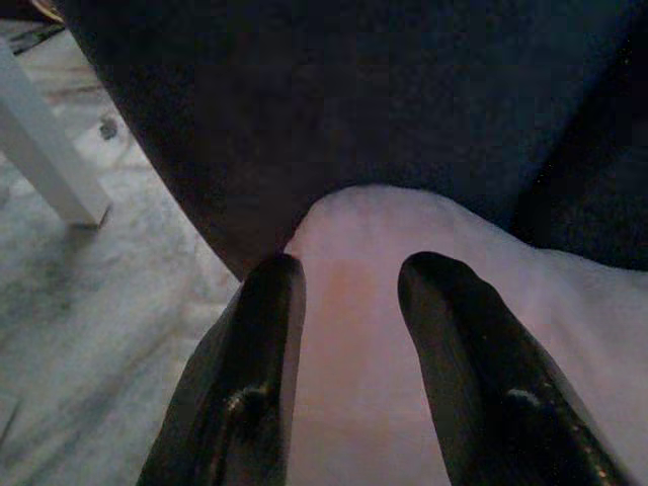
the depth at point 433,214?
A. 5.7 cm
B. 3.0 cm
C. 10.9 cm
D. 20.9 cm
D. 20.9 cm
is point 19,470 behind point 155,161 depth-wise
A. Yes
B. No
A. Yes
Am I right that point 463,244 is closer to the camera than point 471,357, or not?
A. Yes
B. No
B. No
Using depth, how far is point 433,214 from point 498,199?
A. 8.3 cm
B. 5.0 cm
B. 5.0 cm
